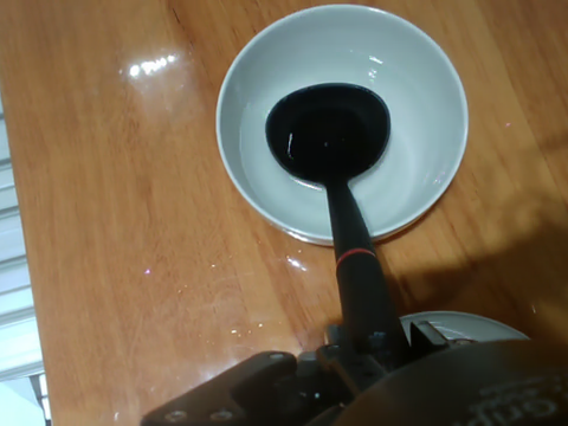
Input: Would you say pixel [401, 135] sits under 30 centimetres away from the camera?
A: No
B: Yes
Output: A
Input: For this image, determine the depth of pixel [215, 336].
A: 42.7 centimetres
B: 154.5 centimetres
C: 22.4 centimetres
D: 81.2 centimetres
Output: A
Input: Is pixel [135, 400] or pixel [72, 120] the nearer one?
A: pixel [135, 400]
B: pixel [72, 120]
Output: A
Input: Taking 60 centimetres as the threshold, is pixel [536, 250] beyond it from the camera?
A: No
B: Yes
Output: A
Input: Estimate the real-world distance between pixel [418, 234] and pixel [135, 400].
A: 26.1 centimetres
B: 43.7 centimetres
C: 15.5 centimetres
D: 73.3 centimetres
Output: A
Input: What distance separates pixel [258, 270] from the camera?
A: 24.2 centimetres
B: 43.9 centimetres
Output: B
Input: Straight-line distance, pixel [72, 120] to pixel [536, 250]?
A: 118.0 centimetres
B: 69.7 centimetres
C: 41.2 centimetres
D: 199.7 centimetres
Output: C
Input: Find the depth of pixel [418, 234].
A: 26.2 centimetres
B: 74.0 centimetres
C: 44.1 centimetres
D: 124.3 centimetres
Output: C
